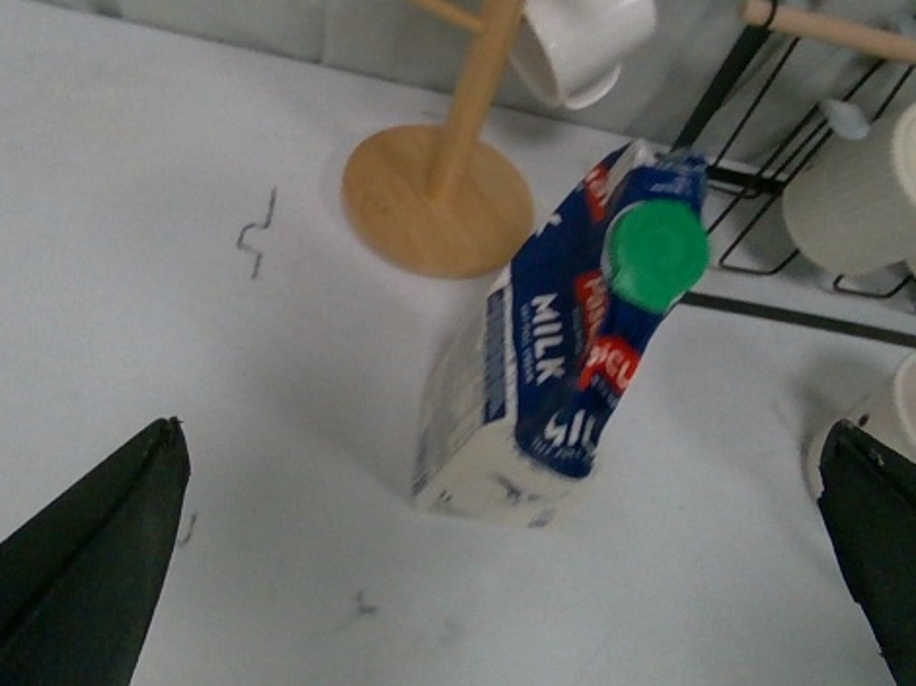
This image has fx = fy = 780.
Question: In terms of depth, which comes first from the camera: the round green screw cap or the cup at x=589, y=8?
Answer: the round green screw cap

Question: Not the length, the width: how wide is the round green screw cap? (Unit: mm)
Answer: 31 mm

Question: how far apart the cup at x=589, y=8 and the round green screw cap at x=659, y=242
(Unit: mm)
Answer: 202 mm

